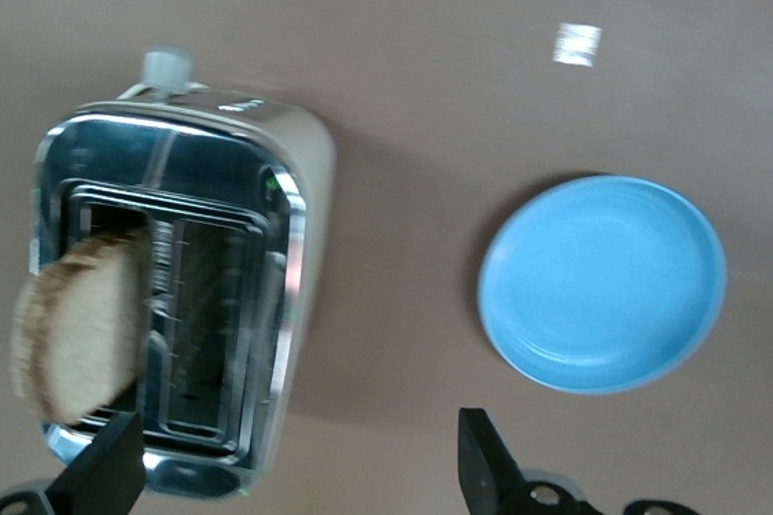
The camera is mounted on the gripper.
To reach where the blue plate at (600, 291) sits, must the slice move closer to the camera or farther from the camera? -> Farther
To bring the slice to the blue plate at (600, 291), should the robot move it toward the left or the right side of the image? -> Right
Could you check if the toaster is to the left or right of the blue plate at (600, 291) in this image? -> Left
